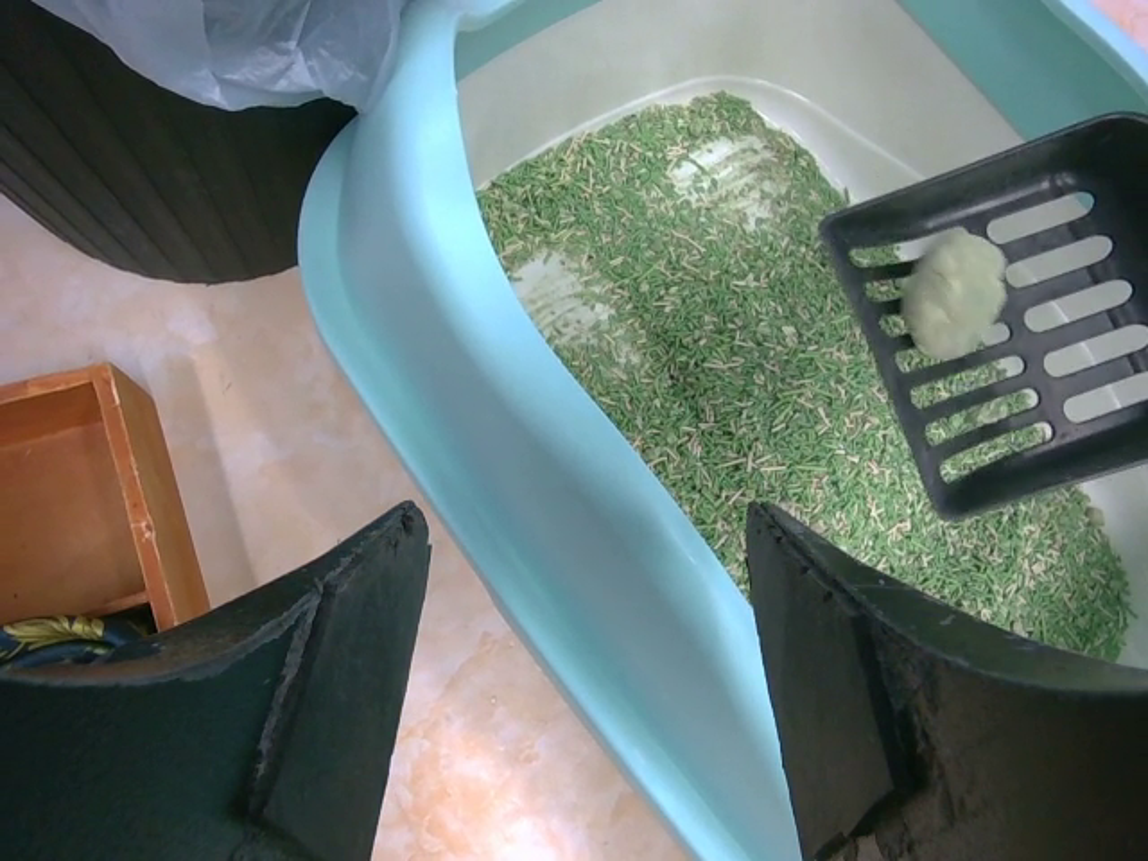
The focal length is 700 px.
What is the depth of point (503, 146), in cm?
34.0
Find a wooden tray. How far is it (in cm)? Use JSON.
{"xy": [94, 537], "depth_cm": 28.0}
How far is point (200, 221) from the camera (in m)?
0.264
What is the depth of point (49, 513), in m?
0.279
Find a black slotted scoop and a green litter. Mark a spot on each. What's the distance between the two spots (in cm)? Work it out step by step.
Black slotted scoop: pixel (1062, 198), depth ≈ 21.7 cm
Green litter: pixel (655, 237), depth ≈ 37.0 cm
Offset across the image ≈ 11.6 cm
Depth offset = 37.0 − 21.7 = 15.3 cm
Total distance = √(offset across the image² + depth offset²) = √(11.6² + 15.3²) = 19.2 cm
